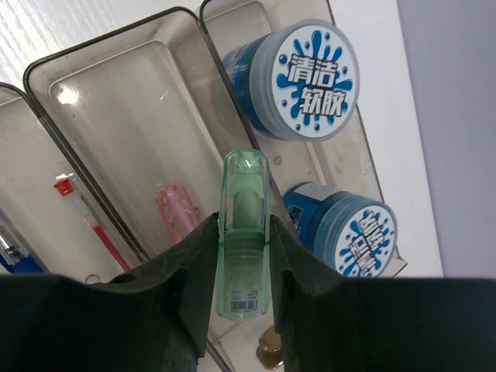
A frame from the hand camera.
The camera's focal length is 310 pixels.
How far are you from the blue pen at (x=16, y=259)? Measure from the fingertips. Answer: 5.0 inches
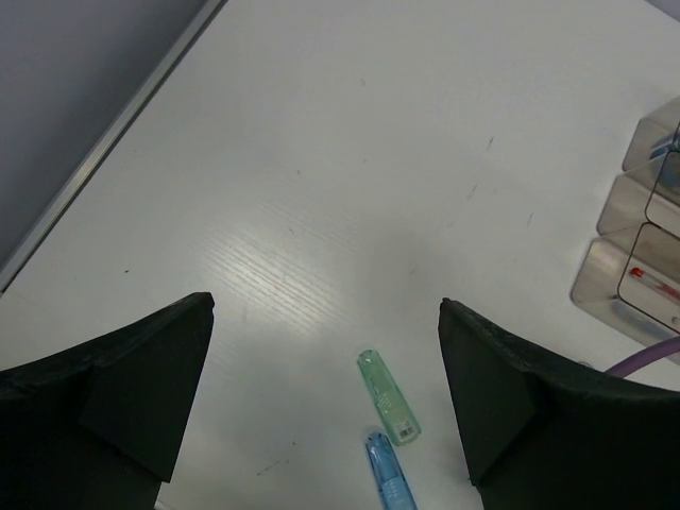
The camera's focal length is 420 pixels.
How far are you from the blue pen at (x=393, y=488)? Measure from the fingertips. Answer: 10.4 inches
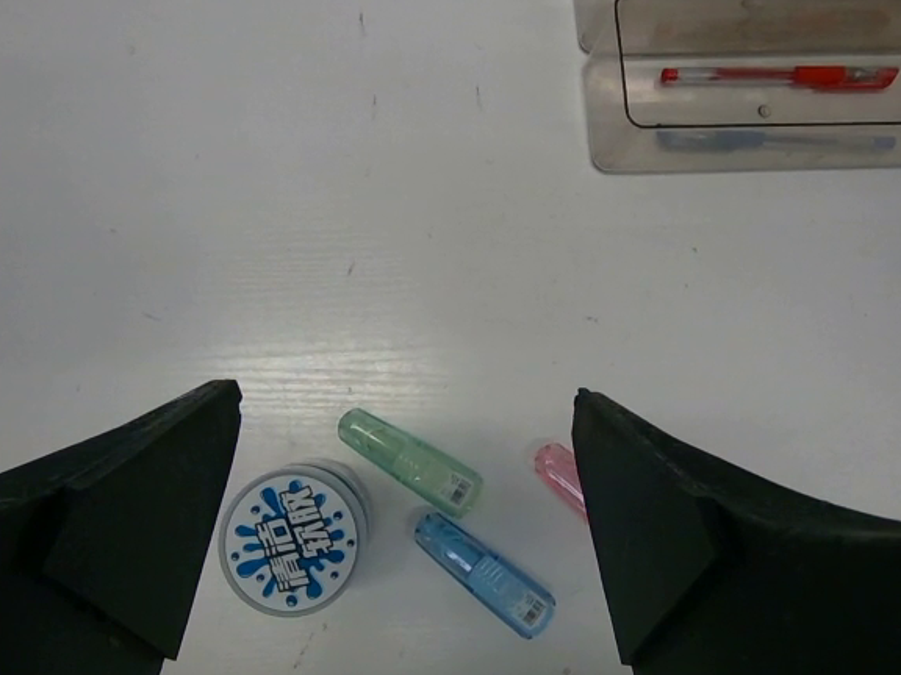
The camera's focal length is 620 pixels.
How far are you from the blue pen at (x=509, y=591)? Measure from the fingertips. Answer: 8.5 inches
